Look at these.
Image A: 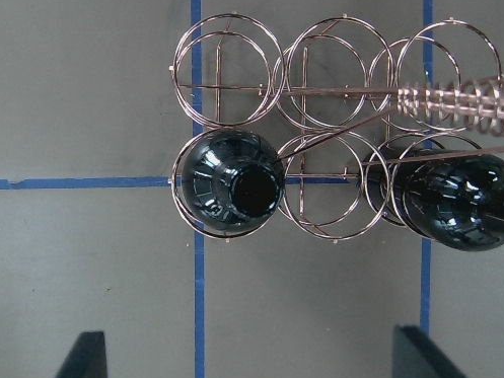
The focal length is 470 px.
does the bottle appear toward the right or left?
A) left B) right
B
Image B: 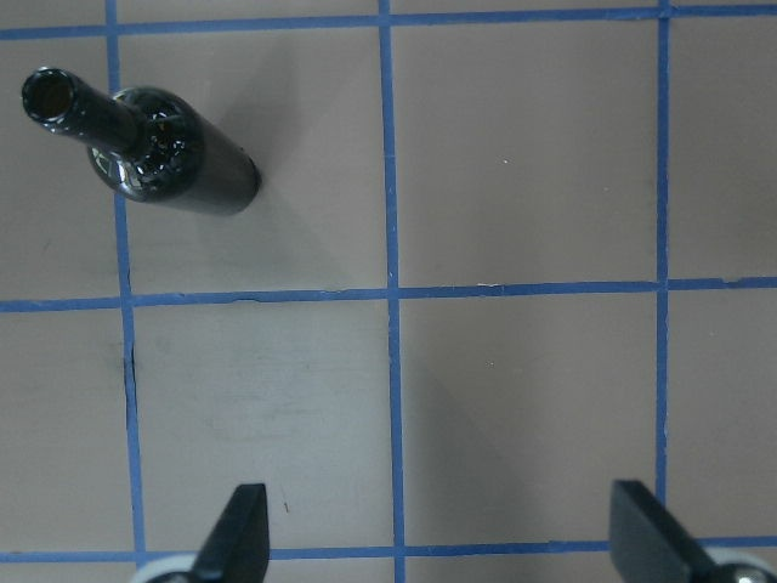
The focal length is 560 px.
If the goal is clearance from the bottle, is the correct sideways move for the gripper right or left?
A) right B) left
A
